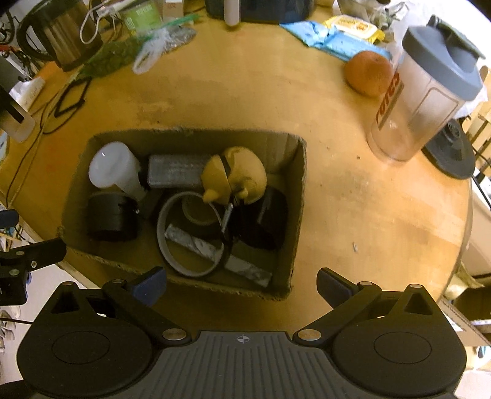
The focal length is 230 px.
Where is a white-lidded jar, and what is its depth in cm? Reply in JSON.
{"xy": [111, 168], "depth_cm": 20.5}
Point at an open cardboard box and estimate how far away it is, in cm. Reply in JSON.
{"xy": [300, 190], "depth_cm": 17.1}
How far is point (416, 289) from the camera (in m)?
0.07
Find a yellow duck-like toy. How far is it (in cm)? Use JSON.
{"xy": [236, 175], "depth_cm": 17.0}
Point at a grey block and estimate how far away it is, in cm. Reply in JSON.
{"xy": [178, 170], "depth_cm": 21.8}
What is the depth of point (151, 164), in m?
0.22
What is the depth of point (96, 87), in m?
0.36
